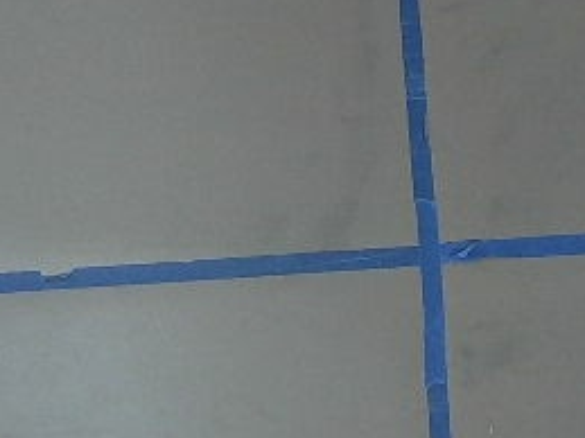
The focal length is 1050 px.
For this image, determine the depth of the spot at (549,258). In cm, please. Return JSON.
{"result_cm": 49.8}
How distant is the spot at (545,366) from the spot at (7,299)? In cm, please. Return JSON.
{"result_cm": 26.0}
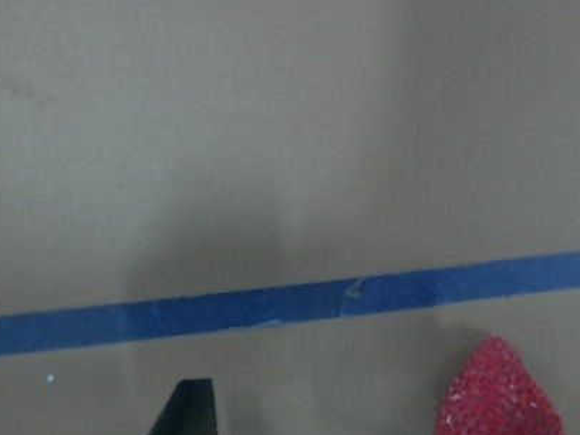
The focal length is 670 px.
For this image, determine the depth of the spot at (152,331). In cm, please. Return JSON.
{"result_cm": 15.7}
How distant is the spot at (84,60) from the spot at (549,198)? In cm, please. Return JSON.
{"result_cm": 10.7}
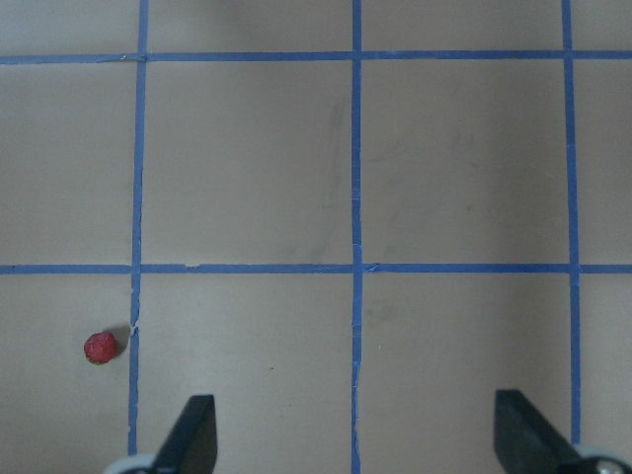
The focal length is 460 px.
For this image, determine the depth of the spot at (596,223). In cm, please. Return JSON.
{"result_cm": 49.8}
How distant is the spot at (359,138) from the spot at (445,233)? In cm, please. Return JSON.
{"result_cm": 14.0}
